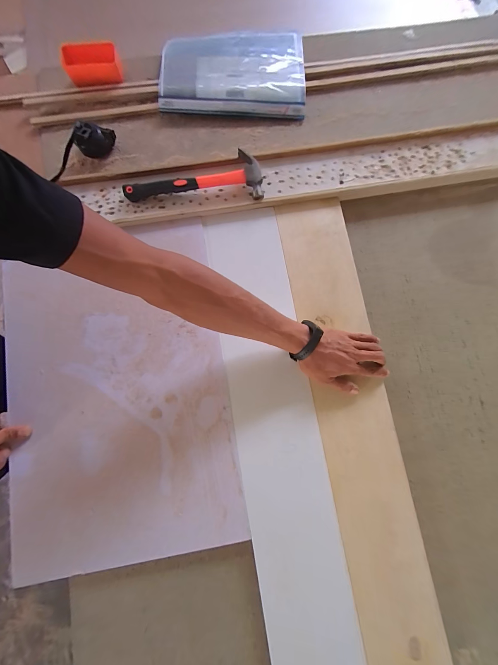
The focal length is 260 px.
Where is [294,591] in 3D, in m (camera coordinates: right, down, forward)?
(0.072, 0.414, 0.411)

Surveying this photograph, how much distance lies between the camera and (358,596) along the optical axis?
0.41m

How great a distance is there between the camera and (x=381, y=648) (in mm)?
394

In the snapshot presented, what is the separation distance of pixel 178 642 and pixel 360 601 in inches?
11.54

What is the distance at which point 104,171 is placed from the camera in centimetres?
52.1

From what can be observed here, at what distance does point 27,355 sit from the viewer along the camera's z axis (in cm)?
44.5

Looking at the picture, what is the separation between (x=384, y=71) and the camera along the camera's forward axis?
0.61 m

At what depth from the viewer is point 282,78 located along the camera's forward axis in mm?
569

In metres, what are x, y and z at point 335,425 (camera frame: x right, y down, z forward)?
(0.151, 0.162, 0.450)

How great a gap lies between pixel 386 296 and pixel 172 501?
541 millimetres

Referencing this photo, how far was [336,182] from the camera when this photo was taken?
53.3cm

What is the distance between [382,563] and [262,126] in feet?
2.83

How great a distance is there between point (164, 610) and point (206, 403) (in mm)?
328

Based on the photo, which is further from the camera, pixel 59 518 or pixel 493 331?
pixel 493 331

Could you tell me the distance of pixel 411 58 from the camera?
0.61 m

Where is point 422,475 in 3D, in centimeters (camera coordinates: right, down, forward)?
(30.8, 25.4, 45.8)

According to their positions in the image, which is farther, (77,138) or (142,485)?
(77,138)

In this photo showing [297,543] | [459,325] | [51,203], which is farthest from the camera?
[459,325]

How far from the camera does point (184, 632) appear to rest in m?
0.41

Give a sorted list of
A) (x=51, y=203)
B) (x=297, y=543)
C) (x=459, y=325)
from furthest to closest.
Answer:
(x=459, y=325)
(x=297, y=543)
(x=51, y=203)

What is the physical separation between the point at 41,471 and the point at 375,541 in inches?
22.27

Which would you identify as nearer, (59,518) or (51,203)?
(51,203)

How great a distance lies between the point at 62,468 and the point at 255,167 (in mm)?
639
